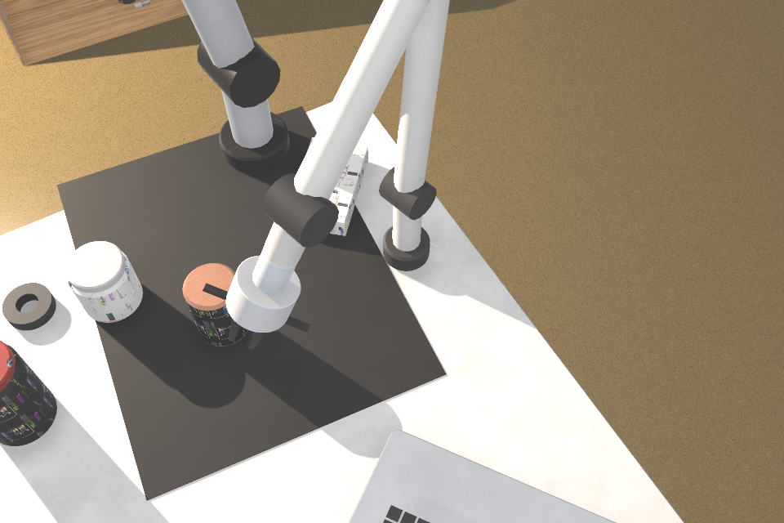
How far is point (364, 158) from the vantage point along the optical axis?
4.191ft

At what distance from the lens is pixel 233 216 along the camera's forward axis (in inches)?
49.41

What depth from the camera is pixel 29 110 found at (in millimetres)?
2363

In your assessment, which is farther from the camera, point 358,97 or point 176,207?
point 176,207

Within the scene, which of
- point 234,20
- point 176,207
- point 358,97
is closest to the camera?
point 358,97

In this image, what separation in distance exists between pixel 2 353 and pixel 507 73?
184.1cm

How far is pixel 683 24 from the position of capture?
8.438 feet

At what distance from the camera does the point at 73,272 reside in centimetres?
108.4

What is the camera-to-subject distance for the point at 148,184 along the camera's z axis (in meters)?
1.290

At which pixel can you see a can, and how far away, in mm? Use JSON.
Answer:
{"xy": [210, 306], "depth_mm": 1038}

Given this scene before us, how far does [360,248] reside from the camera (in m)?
1.221

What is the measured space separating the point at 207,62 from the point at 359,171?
28.1 cm

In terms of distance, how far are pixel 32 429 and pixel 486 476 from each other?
0.587m

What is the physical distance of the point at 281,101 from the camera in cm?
238.4

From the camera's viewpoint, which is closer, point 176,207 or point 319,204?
point 319,204

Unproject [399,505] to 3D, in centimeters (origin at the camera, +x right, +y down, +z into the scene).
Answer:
(1.0, 30.5, 99.5)

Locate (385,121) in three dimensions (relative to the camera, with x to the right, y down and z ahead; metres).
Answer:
(-0.020, -0.412, 2.340)

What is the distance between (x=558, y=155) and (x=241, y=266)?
5.044ft
